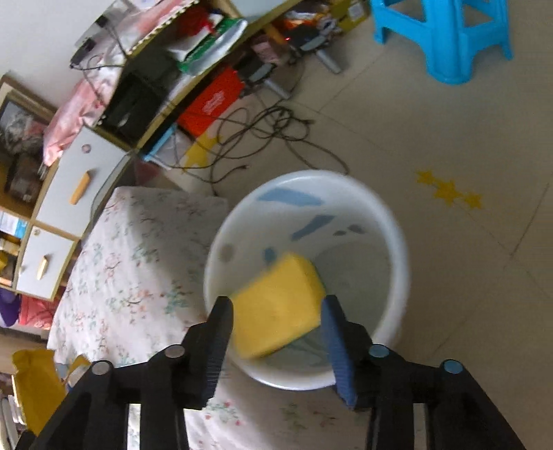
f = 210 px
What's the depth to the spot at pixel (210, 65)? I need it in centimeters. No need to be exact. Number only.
55
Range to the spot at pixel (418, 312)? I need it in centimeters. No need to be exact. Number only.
33
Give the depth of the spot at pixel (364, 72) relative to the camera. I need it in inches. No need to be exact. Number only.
20
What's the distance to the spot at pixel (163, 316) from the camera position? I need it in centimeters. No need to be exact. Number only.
24
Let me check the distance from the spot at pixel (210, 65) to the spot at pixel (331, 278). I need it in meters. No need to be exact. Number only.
0.69
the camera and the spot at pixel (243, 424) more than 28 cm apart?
no
